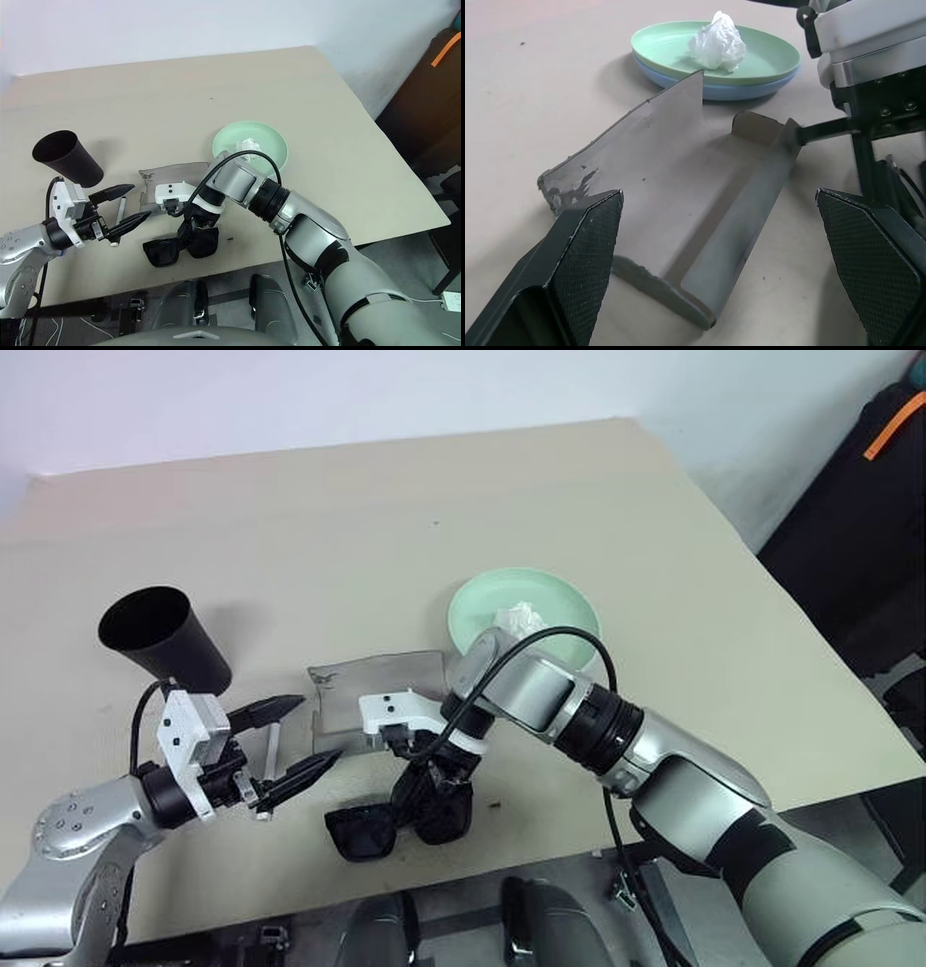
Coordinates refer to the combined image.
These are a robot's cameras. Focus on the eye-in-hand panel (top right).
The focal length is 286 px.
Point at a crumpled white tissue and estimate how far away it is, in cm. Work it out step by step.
Pixel: (717, 43)
Opposite edges: (701, 28), (737, 64)
Size in the image = √((737 - 701)² + (64 - 28)²) = 51 px
Real size ≈ 5.5 cm
Depth = focal length · real size / size in the image = 286 · 5.5 / 51 = 30.8 cm
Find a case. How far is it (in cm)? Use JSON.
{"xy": [681, 201], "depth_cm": 18.9}
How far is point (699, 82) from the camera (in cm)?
22.5
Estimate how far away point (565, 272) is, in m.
0.062
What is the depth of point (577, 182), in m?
0.145
